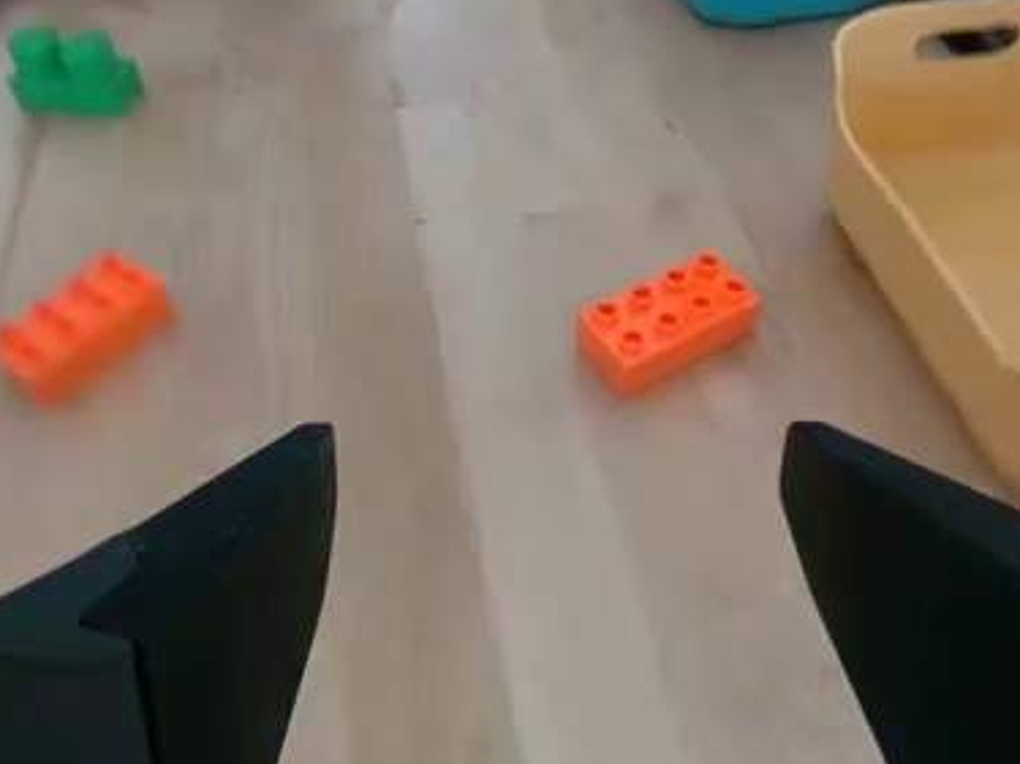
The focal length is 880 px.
> The orange-red block at (684, 314) is fixed in place; which horizontal direction should the green block at (74, 80) be shifted to reach it?
Right
> Looking at this image, is the green block at (74, 80) too wide for a gripper whose fingers open to 0.06 meters?
No
> With the gripper camera view in mind, would the orange-red block at (684, 314) be narrower than 0.014 meters?
No
> relative to the orange-red block at (684, 314), is the green block at (74, 80) down or up in the photo
Up
